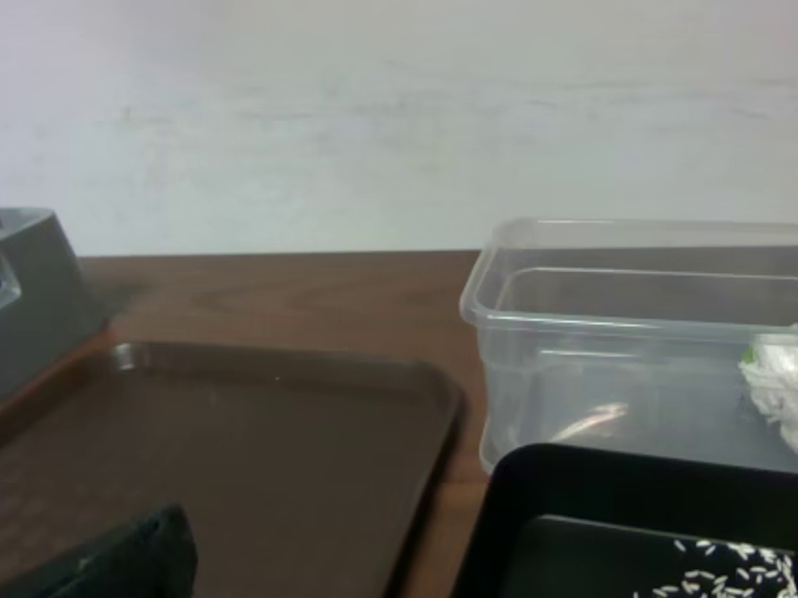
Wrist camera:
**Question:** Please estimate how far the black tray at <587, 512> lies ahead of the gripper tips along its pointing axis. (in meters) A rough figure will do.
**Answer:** About 0.17 m.

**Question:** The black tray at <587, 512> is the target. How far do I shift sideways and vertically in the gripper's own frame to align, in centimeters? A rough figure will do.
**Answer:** The gripper should go 5 cm right and 14 cm down.

